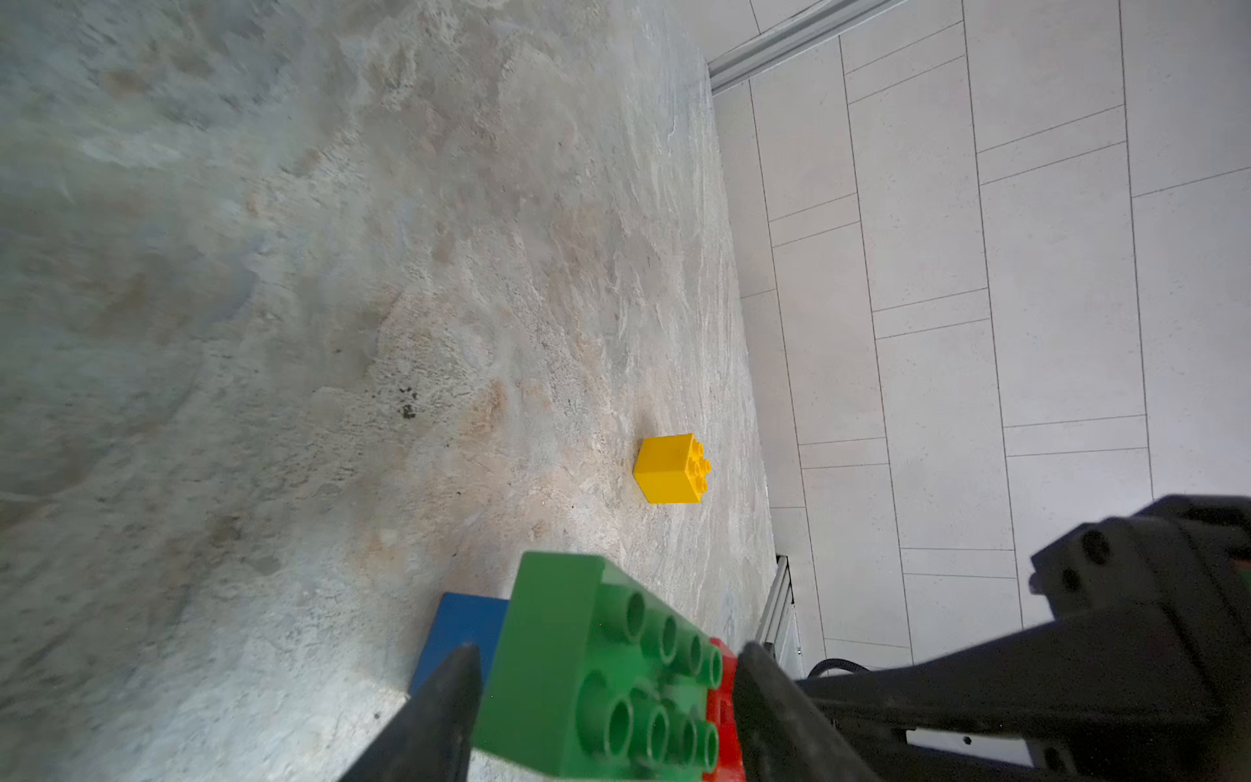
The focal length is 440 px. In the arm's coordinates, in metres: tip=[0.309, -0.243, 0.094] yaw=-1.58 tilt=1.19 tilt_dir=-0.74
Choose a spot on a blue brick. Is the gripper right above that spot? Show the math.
Blue brick: at (468, 622)
Spot straight below the gripper: (607, 658)
Offset right in the picture ~ 0.018 m, after correcting for the viewing angle (in raw pixels, the point is left of the landing spot)
Offset up in the picture ~ 0.000 m
Picture right, in the arm's axes = (cos(yaw), sin(yaw)) = (cos(-1.58), sin(-1.58)) = (-0.009, -1.000)
Picture up, in the arm's axes = (-sin(yaw), cos(yaw)) = (1.000, -0.009)
Move = offset right * picture right + offset up * picture up = 0.018 * (-0.009, -1.000) + 0.000 * (1.000, -0.009) = (0.000, -0.018) m
New position = tip + move = (0.309, -0.243) + (0.000, -0.018) = (0.309, -0.261) m
Length of the move = sqrt(0.000**2 + (-0.018)**2) = 0.018 m
Lined up (within 0.02 m)? 0.018 < 0.02, so yes
